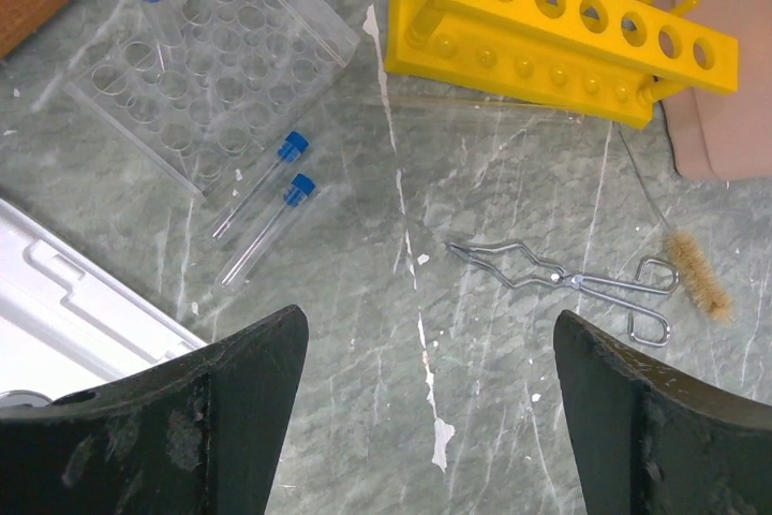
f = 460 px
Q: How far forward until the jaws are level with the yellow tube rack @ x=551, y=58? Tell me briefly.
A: The yellow tube rack: 26.4 cm.
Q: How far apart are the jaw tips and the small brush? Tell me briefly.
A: Estimated at 35.5 cm.
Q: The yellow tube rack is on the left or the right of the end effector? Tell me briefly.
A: right
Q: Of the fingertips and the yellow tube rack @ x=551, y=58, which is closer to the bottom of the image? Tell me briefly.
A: The fingertips are closer to the bottom edge than the yellow tube rack @ x=551, y=58.
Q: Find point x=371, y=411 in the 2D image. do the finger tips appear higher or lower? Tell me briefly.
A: The finger tips are higher in the 2D image.
